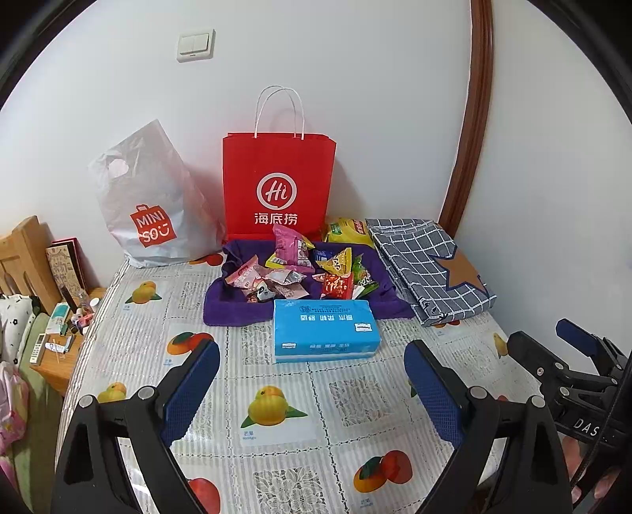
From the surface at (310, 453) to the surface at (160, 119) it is 73 cm.
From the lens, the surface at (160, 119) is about 42 cm away.
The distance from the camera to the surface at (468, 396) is 7 cm.
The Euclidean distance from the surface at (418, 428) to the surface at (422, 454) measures 4 cm.
